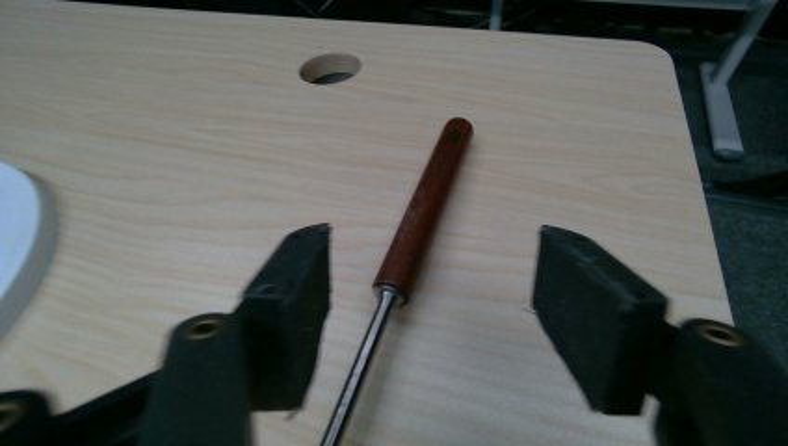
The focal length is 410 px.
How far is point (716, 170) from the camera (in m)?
1.148
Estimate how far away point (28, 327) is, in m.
0.186
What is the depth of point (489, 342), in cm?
16.5
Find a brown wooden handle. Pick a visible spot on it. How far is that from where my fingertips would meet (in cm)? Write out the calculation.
Where the fingertips would meet: at (425, 246), depth ≈ 11.2 cm
Brown wooden handle: at (398, 274), depth ≈ 16.7 cm
Ahead = object depth − fingertip depth = 16.7 − 11.2 = 5.5 cm
Right of the fingertips ≈ -0.7 cm
Down from the fingertips ≈ 1.5 cm
Total distance = √(ahead² + right² + down²) = √(5.5² + (-0.7)² + 1.5²) = 5.7 cm
